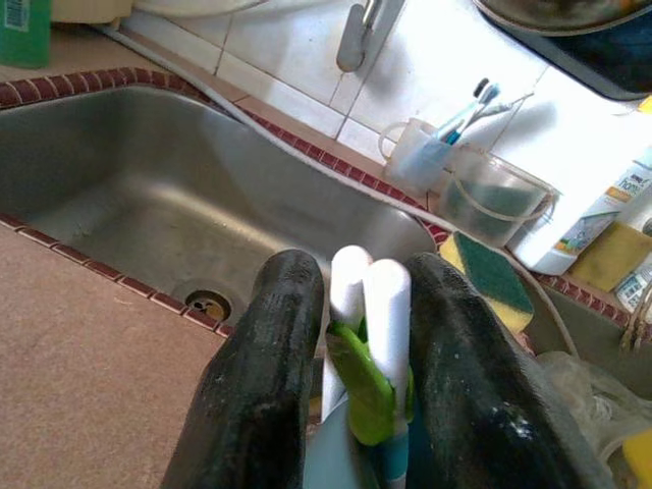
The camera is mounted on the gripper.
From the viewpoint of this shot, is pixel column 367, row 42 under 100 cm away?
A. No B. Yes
B
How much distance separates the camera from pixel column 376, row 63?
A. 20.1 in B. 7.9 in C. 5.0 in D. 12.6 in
A
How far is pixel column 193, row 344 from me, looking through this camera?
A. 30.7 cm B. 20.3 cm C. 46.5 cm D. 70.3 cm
B
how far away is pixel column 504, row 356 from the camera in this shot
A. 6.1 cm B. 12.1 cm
A
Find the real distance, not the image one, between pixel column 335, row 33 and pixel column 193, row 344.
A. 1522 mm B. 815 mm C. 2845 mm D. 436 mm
D
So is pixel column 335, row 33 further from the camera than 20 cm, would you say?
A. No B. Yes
B
